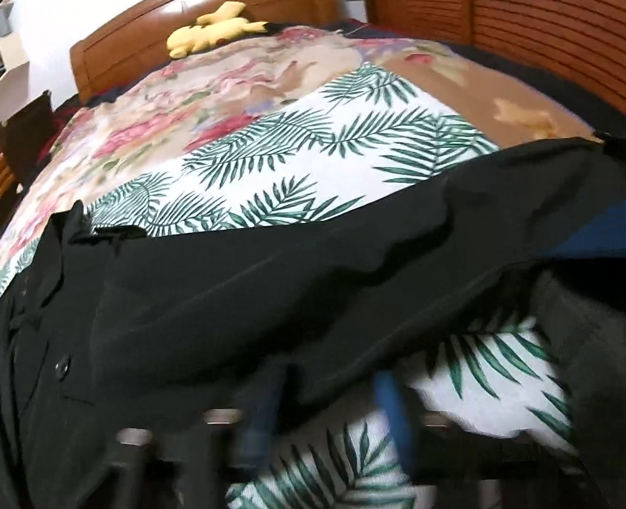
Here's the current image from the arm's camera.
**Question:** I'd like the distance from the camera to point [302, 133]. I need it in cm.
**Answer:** Approximately 31cm.

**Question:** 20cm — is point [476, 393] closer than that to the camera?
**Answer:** yes

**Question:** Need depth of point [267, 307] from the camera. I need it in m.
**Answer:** Maybe 0.13m.

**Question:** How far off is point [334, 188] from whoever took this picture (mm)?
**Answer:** I'd estimate 228mm.

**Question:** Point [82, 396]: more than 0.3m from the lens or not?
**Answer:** no

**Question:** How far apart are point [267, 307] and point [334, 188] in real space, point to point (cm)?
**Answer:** It comes to 13cm.

